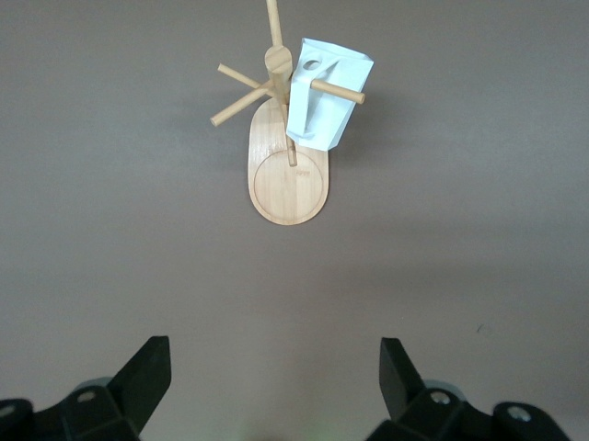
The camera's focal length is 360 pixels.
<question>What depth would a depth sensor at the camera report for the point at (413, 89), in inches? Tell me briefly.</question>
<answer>The point at (413, 89) appears at a camera distance of 23.6 inches.</answer>
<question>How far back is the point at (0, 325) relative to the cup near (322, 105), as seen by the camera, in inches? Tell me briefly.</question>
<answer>The depth of the point at (0, 325) exceeds that of the cup near (322, 105) by 11.3 inches.</answer>
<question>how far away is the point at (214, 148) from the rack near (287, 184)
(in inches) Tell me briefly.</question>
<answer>The straight-line distance between the rack near (287, 184) and the point at (214, 148) is 5.5 inches.</answer>
